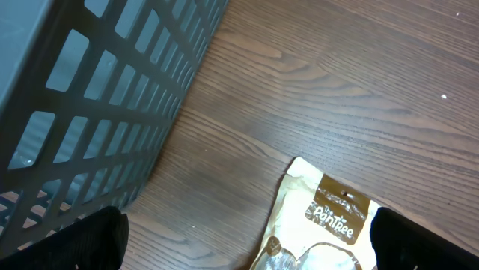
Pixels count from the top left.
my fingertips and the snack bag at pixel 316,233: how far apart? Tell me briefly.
244mm, roughly.
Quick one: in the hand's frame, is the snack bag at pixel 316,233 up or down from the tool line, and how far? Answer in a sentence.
Shift 170mm down.
